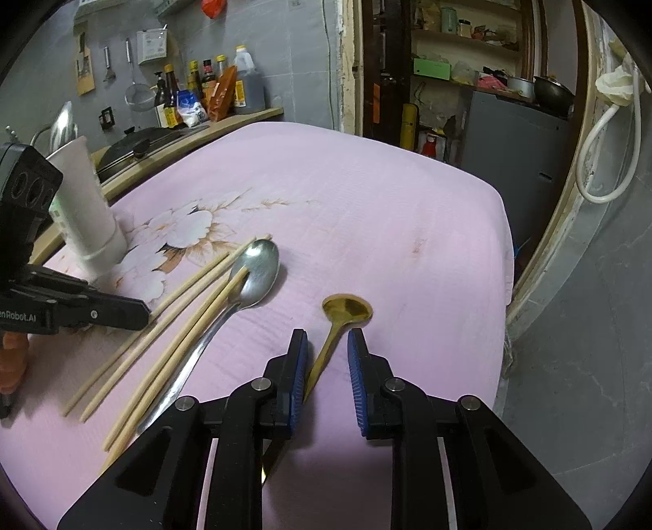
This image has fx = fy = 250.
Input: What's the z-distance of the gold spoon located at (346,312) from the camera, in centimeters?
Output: Depth: 13.5 cm.
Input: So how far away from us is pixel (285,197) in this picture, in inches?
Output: Approximately 9.0 in.
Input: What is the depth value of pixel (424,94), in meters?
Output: It's roughly 1.383 m from the lens.
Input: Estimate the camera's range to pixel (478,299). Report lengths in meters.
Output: The camera is 0.138 m from pixel (478,299).
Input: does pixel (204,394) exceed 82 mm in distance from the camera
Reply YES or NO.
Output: YES
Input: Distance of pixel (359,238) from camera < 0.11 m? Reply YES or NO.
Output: NO
